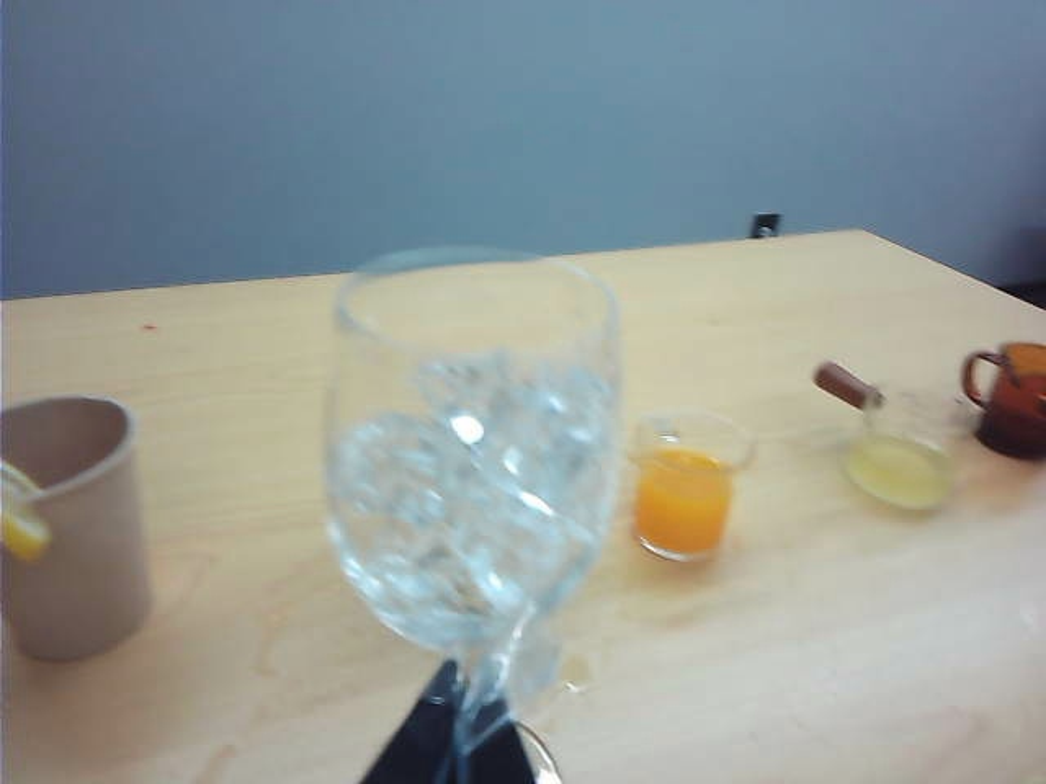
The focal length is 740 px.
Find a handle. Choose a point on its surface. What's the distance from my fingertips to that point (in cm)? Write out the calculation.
Where the fingertips would meet: pixel (464, 691), depth ≈ 9.5 cm
Handle: pixel (834, 376), depth ≈ 49.1 cm
Ahead = object depth - fingertip depth = 49.1 - 9.5 = 39.6 cm
Right of the fingertips ≈ 20.5 cm
Down from the fingertips ≈ -4.9 cm
Straight-line distance = √(ahead² + right² + down²) = √(39.6² + 20.5² + (-4.9)²) = 44.9 cm
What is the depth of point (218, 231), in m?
1.676
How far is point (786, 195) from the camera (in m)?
2.319
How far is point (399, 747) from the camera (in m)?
0.080
